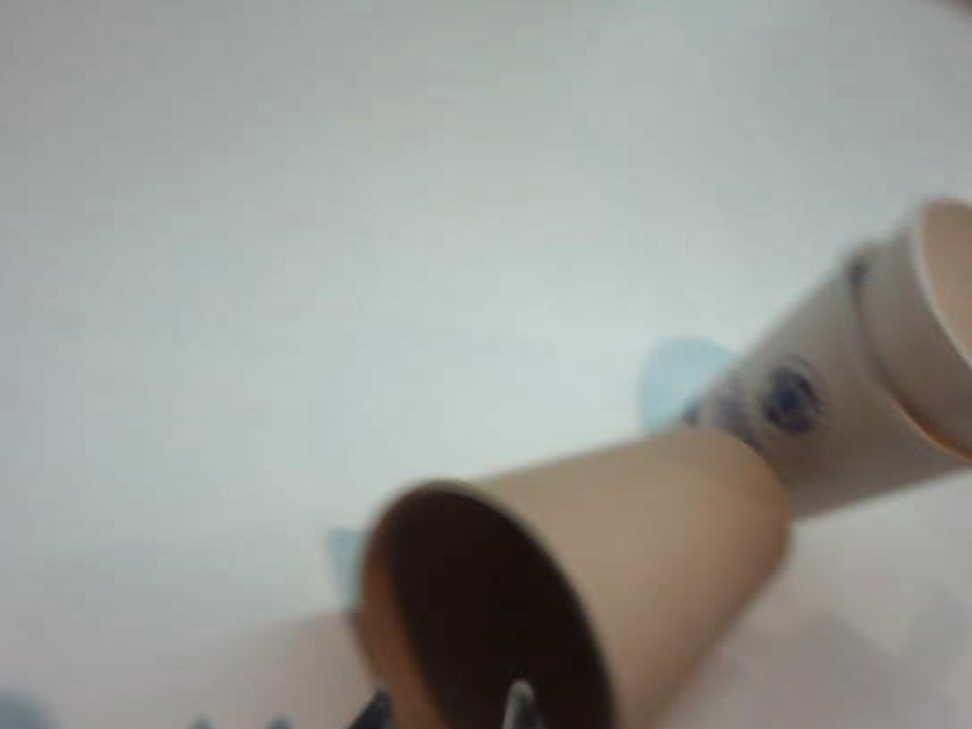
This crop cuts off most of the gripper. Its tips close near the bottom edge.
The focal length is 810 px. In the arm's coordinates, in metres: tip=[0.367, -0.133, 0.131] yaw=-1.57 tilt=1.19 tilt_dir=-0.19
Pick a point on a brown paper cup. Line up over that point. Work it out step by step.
Brown paper cup: at (583, 576)
Going straight down, the gripper lands: below the image
Error right in the image ~ 0.035 m
Error up in the image ~ 0.038 m
Image right, in the arm's axes = (cos(yaw), sin(yaw)) = (cos(-1.57), sin(-1.57)) = (0.001, -1.000)
Image up, in the arm's axes = (-sin(yaw), cos(yaw)) = (1.000, 0.001)
Move = error right * image right + error up * image up = 0.035 * (0.001, -1.000) + 0.038 * (1.000, 0.001) = (0.038, -0.035) m
New position = tip + move = (0.367, -0.133) + (0.038, -0.035) = (0.405, -0.168) m
Distance to move = sqrt(0.038**2 + (-0.035)**2) = 0.052 m
Already lined up (within 0.02 m)? 0.052 >= 0.02, so no
